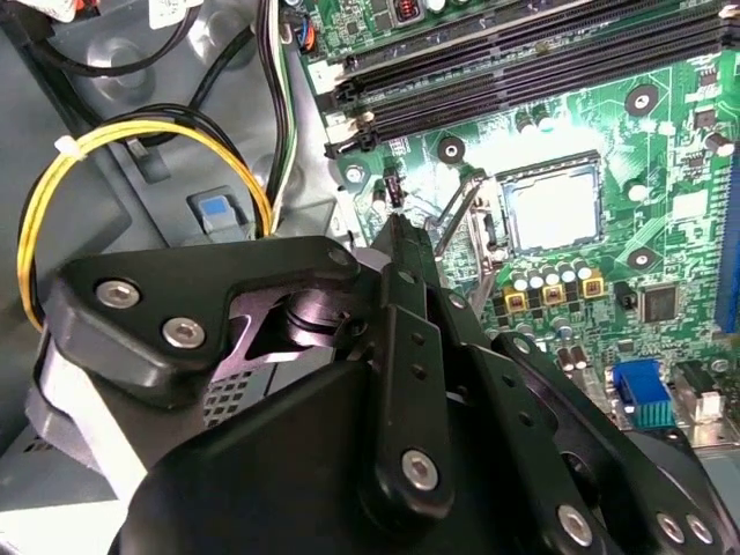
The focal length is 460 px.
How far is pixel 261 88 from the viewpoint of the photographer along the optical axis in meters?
0.199

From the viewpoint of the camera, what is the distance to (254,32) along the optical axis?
6.81 inches

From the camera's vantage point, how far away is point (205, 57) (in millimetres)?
194

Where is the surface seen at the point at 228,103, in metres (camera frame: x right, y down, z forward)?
(-0.063, -0.077, 0.204)

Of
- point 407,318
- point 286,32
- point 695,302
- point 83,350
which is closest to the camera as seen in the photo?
point 83,350

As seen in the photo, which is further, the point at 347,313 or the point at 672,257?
the point at 672,257

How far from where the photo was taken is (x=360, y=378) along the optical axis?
8.5 cm

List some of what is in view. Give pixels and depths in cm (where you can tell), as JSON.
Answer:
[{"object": "metal latch", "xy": [460, 220], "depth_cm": 20.9}, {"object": "yellow cable", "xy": [44, 204]}, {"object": "board", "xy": [600, 115], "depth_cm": 18.2}]

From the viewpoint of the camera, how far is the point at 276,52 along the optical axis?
175 mm

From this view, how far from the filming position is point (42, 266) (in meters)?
0.175

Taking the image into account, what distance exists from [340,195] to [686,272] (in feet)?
0.560

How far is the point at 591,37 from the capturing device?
0.545ft

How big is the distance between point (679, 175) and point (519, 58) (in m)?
0.087

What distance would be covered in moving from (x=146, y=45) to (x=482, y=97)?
0.144 meters

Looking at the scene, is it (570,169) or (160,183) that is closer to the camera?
(570,169)

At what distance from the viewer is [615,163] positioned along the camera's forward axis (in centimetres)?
19.2

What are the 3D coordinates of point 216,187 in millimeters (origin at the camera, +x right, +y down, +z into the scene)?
(-76, -44, 228)

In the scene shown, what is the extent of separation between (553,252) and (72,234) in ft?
0.710
